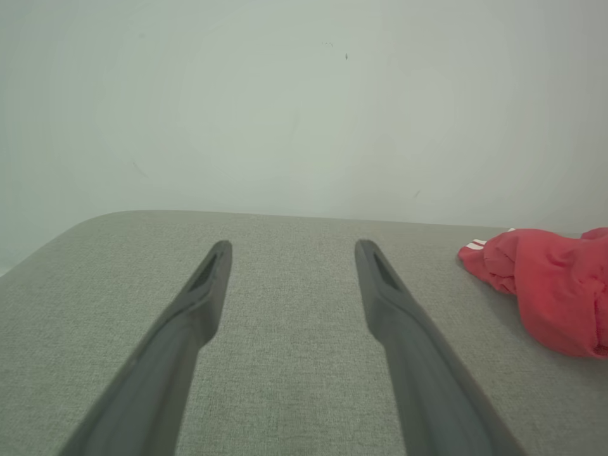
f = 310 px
Next, the distance between the surface at (147,357) and the surface at (487,24). Answer in cm. distance from the surface at (147,357) to the surface at (487,24) is roughly 73.2 centimeters
Estimate how far from the lens the surface at (460,313) is. Answer in cm. The distance between the lens and the surface at (460,313) is 29.2 centimeters.
Is the surface at (487,24) nearer than 130 centimeters to the camera or not? Reply YES or NO. YES
What's the depth to the surface at (481,323) (cm)? In camera coordinates, the surface at (481,323) has a depth of 28.3 centimeters.
